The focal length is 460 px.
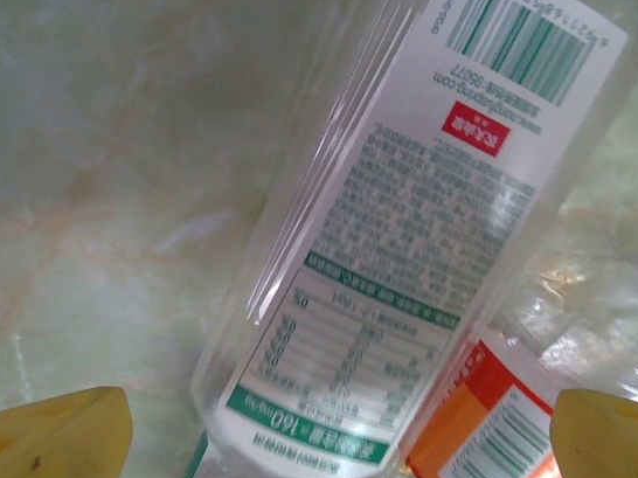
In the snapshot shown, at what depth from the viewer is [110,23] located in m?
0.14

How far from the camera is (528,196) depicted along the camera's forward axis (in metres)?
0.09

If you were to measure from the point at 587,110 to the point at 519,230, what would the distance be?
2.6 centimetres

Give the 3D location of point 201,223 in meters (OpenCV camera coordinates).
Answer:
(-0.040, -0.005, 0.159)

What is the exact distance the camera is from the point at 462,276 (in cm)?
9.6

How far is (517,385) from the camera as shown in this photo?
12.2 centimetres

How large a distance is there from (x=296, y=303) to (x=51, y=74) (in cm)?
11.6

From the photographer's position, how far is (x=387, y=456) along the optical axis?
0.11 meters

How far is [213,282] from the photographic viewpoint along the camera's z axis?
16.3 centimetres

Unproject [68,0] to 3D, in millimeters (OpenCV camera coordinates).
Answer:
(-77, -74, 143)

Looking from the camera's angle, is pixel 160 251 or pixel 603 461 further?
pixel 160 251

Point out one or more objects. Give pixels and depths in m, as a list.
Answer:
- white-labelled bottle [428,228]: 0.092 m
- orange-labelled bottle [486,443]: 0.122 m

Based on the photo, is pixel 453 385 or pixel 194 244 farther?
pixel 194 244

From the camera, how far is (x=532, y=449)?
11.6 centimetres

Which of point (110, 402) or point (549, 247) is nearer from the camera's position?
point (110, 402)

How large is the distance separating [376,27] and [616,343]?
14.3 centimetres

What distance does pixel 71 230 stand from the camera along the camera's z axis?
0.16 metres

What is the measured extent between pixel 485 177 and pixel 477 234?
0.47 inches
